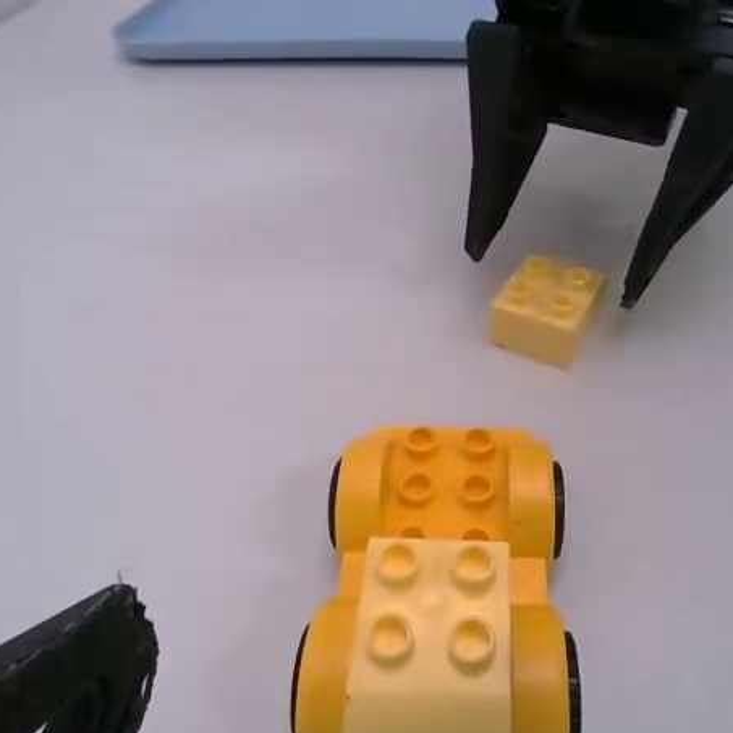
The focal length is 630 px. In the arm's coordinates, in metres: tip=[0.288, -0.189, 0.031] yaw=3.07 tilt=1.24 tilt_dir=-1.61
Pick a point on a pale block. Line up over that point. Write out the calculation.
Pale block: pixel (431, 694)
Going straight down, the gripper lands at: (464, 703)
Gap right in the picture ~ -0.006 m
Gap up in the picture ~ 0.002 m
Picture right, in the arm's axes = (cos(yaw), sin(yaw)) = (cos(3.07), sin(3.07)) = (-0.997, 0.072)
Picture up, in the arm's axes = (-sin(yaw), cos(yaw)) = (-0.072, -0.997)
Move = gap right * picture right + gap up * picture up = -0.006 * (-0.997, 0.072) + 0.002 * (-0.072, -0.997) = (0.006, -0.002) m
Goal = tip + move = (0.288, -0.189) + (0.006, -0.002) = (0.294, -0.191) m
Distance to move = sqrt(0.006**2 + (-0.002)**2) = 0.006 m
Lined up before the move (within 0.02 m)? 0.006 < 0.02, so yes
